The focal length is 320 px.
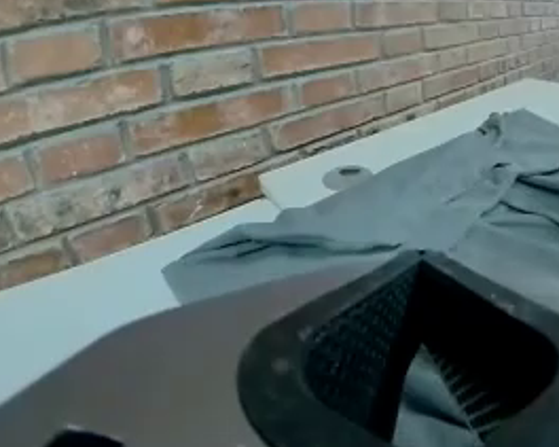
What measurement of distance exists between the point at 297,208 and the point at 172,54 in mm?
245

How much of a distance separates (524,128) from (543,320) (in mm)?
480

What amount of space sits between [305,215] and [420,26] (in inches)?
18.61

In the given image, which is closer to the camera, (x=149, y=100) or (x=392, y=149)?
(x=149, y=100)

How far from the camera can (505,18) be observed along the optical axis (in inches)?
24.20

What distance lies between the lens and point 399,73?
545 millimetres

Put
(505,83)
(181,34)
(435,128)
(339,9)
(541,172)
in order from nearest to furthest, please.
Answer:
(541,172)
(181,34)
(339,9)
(435,128)
(505,83)

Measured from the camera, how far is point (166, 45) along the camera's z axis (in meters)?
0.37

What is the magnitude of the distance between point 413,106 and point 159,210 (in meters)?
0.51

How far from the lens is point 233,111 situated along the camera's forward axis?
0.45m

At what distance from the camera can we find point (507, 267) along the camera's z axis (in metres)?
0.23

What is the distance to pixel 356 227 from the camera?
1.031 ft

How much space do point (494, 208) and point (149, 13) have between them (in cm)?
45.5

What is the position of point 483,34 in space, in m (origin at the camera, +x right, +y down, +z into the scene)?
(0.508, -0.471, 0.604)

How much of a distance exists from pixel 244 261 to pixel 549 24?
1.35 m

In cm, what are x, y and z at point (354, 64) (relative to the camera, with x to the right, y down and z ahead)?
(11.6, -26.7, 49.4)

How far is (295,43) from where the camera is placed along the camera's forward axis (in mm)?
434

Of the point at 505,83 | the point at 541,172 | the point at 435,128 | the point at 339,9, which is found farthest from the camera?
the point at 505,83

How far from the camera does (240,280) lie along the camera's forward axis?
319 mm

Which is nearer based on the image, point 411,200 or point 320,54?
point 411,200

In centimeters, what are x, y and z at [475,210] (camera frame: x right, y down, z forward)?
(19.0, -0.2, 28.6)

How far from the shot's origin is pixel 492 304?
0.08 metres

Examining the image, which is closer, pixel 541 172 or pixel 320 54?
pixel 541 172
